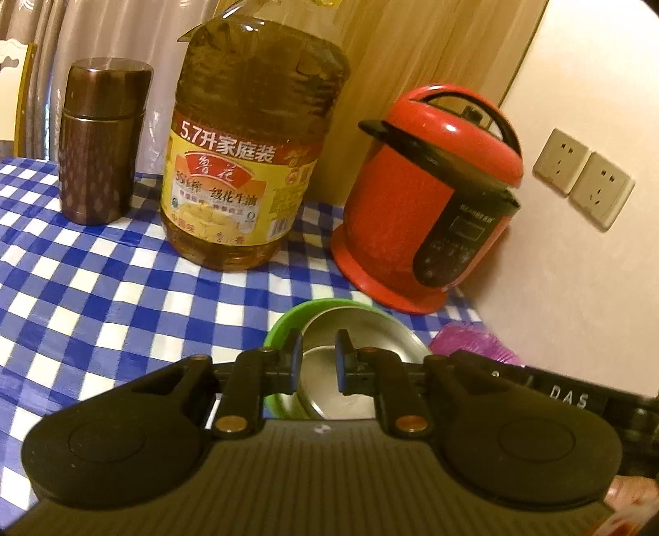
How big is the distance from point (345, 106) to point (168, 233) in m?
0.319

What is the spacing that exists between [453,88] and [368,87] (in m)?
0.141

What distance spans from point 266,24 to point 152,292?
278 millimetres

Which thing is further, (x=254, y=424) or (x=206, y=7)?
(x=206, y=7)

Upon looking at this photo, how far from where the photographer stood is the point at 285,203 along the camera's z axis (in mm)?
321

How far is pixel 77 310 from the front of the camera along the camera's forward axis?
0.734ft

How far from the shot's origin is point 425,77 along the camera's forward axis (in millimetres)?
417

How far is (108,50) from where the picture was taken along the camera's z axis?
0.812 meters

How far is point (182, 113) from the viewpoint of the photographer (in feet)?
0.807

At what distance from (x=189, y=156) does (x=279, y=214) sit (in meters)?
0.114

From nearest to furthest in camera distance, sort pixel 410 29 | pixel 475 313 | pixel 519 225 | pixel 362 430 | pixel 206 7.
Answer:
pixel 362 430 → pixel 410 29 → pixel 519 225 → pixel 475 313 → pixel 206 7

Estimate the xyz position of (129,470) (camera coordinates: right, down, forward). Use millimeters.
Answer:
(-36, 40, 39)

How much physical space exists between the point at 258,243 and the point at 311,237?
0.494ft

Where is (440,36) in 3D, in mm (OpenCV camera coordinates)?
(192, -362, 370)

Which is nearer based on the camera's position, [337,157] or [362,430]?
[362,430]

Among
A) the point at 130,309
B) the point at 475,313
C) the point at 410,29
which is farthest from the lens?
the point at 475,313

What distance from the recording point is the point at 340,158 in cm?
49.6

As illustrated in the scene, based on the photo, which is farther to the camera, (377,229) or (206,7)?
(206,7)

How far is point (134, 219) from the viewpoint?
0.354m

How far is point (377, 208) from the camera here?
1.183 ft

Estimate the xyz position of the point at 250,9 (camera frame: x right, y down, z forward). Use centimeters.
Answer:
(-6.7, -23.7, 21.2)

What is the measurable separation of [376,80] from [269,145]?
26.8cm

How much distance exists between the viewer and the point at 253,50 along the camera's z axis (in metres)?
0.210
